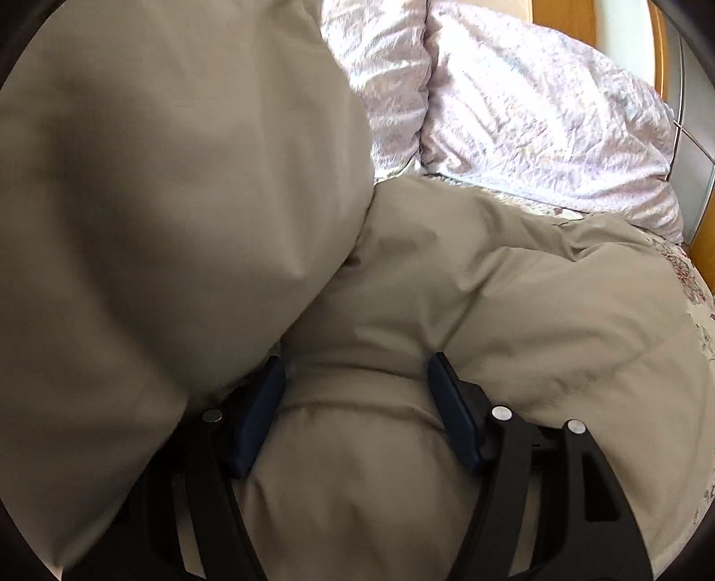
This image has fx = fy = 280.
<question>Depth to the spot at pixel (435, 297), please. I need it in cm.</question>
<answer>10.4 centimetres.</answer>
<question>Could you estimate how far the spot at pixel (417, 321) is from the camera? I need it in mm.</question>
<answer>104 millimetres.</answer>
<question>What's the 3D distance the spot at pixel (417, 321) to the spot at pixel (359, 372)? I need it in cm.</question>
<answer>3.0 centimetres.</answer>
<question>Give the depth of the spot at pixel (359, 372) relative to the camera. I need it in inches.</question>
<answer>4.1 inches.</answer>
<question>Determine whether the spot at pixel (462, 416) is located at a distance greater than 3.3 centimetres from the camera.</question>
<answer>Yes.</answer>
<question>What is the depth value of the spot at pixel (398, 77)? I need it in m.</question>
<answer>0.290 metres.</answer>
